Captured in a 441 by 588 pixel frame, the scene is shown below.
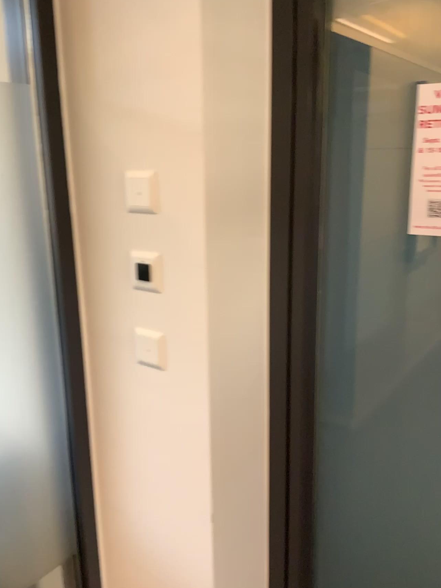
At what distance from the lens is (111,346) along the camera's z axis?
4.61 feet

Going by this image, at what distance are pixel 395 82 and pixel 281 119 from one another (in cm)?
209

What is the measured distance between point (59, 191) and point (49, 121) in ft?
0.53

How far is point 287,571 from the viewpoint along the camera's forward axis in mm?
1500

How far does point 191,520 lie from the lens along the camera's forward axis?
135 centimetres

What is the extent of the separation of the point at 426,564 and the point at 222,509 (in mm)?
1329

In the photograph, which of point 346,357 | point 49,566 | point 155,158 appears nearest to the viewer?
point 155,158

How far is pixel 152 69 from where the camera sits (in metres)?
1.13

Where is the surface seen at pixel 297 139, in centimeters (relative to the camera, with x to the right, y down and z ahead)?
(17, -35, 125)

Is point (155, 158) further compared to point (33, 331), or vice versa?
point (33, 331)

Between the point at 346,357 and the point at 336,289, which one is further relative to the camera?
the point at 346,357

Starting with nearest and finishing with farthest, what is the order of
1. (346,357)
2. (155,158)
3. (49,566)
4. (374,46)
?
(155,158) → (49,566) → (374,46) → (346,357)

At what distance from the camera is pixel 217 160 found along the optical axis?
3.81 ft

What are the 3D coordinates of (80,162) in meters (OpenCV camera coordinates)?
(-0.34, -0.32, 1.33)

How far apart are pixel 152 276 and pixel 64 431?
534mm

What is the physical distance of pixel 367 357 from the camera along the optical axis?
330cm

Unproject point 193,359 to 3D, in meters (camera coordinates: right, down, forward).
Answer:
(-0.06, 0.14, 1.22)

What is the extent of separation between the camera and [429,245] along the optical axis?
3.84m

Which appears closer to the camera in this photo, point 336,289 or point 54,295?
point 54,295

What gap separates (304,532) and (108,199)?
1.01 metres

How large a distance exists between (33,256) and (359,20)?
211cm

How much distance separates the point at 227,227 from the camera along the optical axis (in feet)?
3.94

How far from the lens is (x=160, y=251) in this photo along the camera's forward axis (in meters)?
1.20
